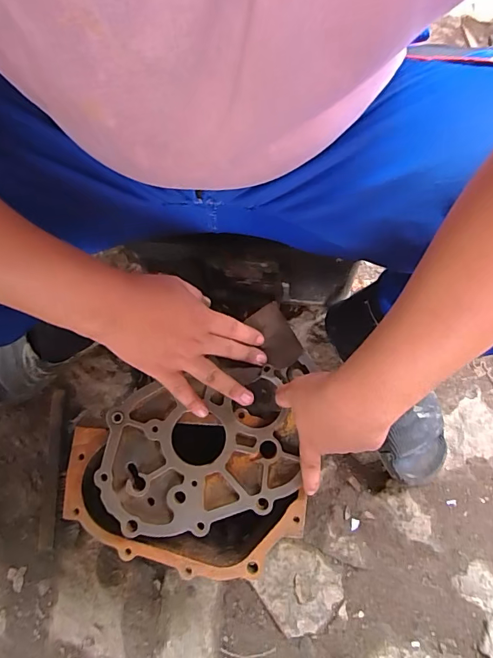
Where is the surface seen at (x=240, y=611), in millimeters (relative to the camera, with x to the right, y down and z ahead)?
(-9, 429, 650)

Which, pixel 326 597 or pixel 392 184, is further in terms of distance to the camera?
pixel 326 597

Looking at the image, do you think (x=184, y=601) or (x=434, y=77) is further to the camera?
(x=184, y=601)

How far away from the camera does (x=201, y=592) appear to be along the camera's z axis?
644mm

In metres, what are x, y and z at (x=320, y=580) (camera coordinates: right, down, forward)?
(0.115, 0.388, 0.660)

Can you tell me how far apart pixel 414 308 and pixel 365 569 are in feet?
1.763

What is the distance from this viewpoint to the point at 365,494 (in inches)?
27.63

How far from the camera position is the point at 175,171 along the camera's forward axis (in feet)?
1.185

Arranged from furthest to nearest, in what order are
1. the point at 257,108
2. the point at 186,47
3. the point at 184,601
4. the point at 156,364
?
the point at 184,601 → the point at 156,364 → the point at 257,108 → the point at 186,47

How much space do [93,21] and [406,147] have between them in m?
0.257

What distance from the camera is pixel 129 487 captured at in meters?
0.472

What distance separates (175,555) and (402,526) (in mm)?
391

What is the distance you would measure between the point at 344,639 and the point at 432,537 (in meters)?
0.204

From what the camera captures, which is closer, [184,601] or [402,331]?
[402,331]

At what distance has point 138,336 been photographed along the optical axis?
399mm

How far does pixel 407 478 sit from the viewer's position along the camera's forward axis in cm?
65.8

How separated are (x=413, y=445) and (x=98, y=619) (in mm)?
542

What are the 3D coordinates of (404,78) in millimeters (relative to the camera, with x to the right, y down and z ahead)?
(134, -212, 363)

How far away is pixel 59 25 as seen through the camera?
216mm

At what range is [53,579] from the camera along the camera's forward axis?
66.2 centimetres

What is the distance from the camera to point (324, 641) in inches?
25.01

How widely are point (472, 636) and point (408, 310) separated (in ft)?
1.986

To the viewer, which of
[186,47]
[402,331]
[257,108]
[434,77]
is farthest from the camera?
[434,77]
